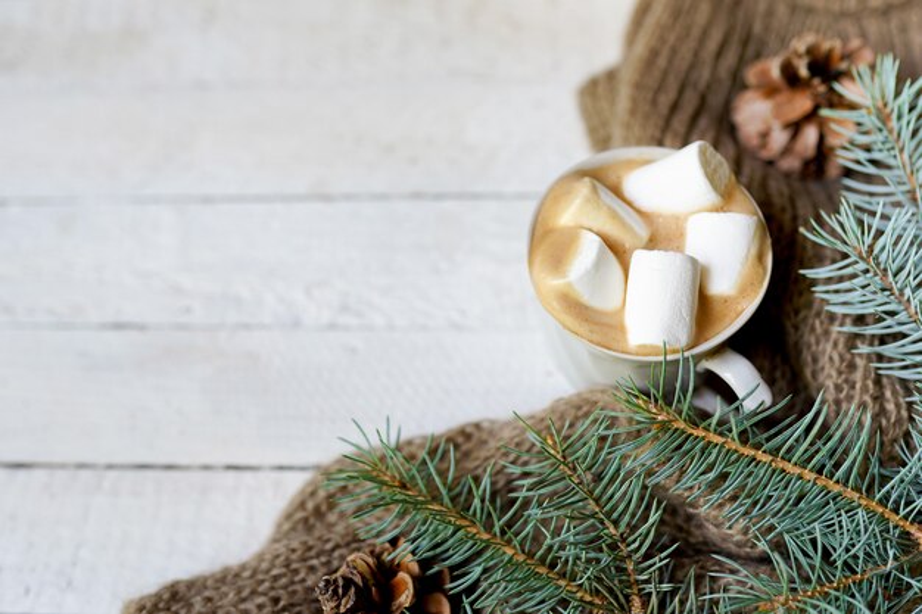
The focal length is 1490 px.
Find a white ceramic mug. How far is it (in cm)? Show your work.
Pixel: (641, 368)
Opposite edges: (532, 221), (744, 407)
Size in the image = √((744 - 532)² + (407 - 221)²) = 282 px
Real size ≈ 10.0 cm
Distance from the camera = focal length · real size / size in the image = 1490 · 10.0 / 282 = 52.8 cm
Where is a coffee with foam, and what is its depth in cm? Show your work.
Pixel: (650, 230)
Opposite edges: (529, 265), (768, 239)
Size in the image = √((768 - 529)² + (265 - 239)²) = 240 px
Real size ≈ 8.4 cm
Distance from the camera = focal length · real size / size in the image = 1490 · 8.4 / 240 = 52.1 cm
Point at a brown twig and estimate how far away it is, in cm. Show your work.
Pixel: (492, 539)
Opposite edges: (368, 468), (610, 610)
Size in the image = √((610 - 368)² + (610 - 468)²) = 281 px
Real size ≈ 8.9 cm
Distance from the camera = focal length · real size / size in the image = 1490 · 8.9 / 281 = 47.2 cm
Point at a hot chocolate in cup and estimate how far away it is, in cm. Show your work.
Pixel: (609, 339)
Opposite edges: (553, 186), (744, 407)
Size in the image = √((744 - 553)² + (407 - 186)²) = 292 px
Real size ≈ 10.2 cm
Distance from the camera = focal length · real size / size in the image = 1490 · 10.2 / 292 = 52.0 cm
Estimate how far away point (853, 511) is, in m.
0.472
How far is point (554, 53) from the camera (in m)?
0.681
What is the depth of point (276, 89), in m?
0.681
